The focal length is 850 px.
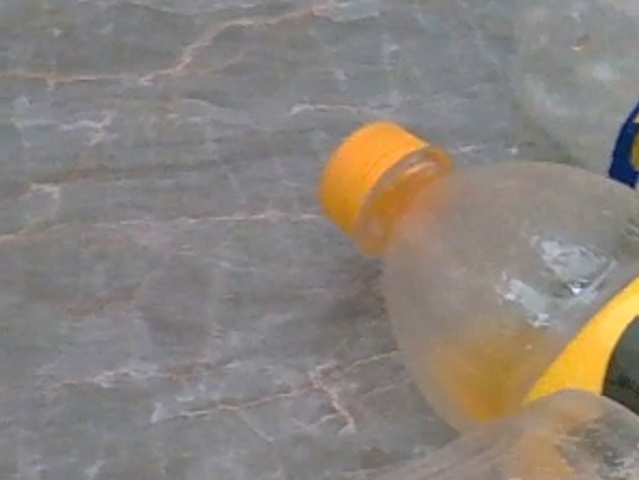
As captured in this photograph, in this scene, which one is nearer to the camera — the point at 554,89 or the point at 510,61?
the point at 554,89

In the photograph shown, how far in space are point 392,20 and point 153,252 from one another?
152 mm

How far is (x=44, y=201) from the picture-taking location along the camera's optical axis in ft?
0.872

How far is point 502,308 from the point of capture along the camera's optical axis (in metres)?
0.176

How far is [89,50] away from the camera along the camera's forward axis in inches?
12.96

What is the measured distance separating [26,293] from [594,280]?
0.499 feet

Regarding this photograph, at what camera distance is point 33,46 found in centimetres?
33.0

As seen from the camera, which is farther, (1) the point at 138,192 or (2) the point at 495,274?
(1) the point at 138,192

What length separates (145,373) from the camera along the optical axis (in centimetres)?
21.9

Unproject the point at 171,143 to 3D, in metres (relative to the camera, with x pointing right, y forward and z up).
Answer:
(-0.051, 0.289, 0.033)

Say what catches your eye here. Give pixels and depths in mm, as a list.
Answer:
- orange-capped bottle (584,326): 164 mm

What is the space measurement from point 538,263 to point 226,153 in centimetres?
13.7

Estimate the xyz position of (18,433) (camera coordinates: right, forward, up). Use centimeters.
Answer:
(-7.6, 20.3, -4.9)

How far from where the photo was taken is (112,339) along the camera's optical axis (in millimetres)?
227

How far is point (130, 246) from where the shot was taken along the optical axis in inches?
9.95

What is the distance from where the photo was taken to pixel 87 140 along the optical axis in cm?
28.8

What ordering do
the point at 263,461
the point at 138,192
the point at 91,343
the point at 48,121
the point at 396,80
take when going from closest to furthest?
the point at 263,461, the point at 91,343, the point at 138,192, the point at 48,121, the point at 396,80

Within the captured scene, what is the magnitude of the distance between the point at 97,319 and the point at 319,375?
64 mm
